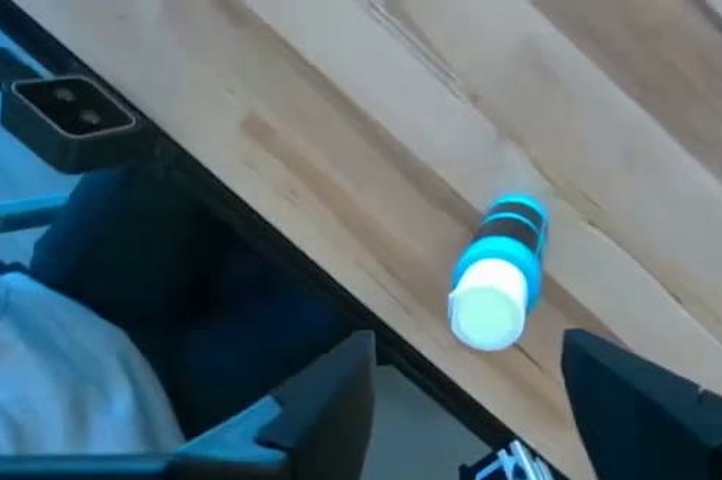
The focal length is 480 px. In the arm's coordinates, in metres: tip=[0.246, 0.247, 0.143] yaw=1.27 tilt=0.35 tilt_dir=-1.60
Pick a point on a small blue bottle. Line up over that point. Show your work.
Small blue bottle: at (497, 276)
Where the gripper would land: (554, 180)
Gap right in the picture: about -0.008 m
Gap up in the picture: about -0.011 m
Picture right, in the arm's axes = (cos(yaw), sin(yaw)) = (cos(1.27), sin(1.27)) = (0.296, 0.955)
Picture up, in the arm's axes = (-sin(yaw), cos(yaw)) = (-0.955, 0.296)
Move = gap right * picture right + gap up * picture up = -0.008 * (0.296, 0.955) + (-0.011) * (-0.955, 0.296) = (0.008, -0.011) m
New position = tip + move = (0.246, 0.247) + (0.008, -0.011) = (0.254, 0.236) m
Distance to move = sqrt(0.008^2 + (-0.011)^2) = 0.014 m
Lined up already (within 0.02 m)? 0.014 < 0.02, so yes
